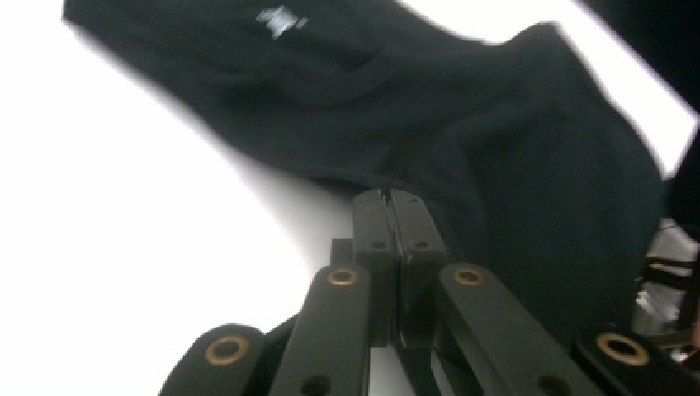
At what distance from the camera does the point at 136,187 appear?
17.3 cm
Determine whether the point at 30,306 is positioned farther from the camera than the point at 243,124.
no
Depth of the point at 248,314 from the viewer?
16.8 cm
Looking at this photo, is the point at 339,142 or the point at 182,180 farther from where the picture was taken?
the point at 339,142
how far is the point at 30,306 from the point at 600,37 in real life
54.6 cm
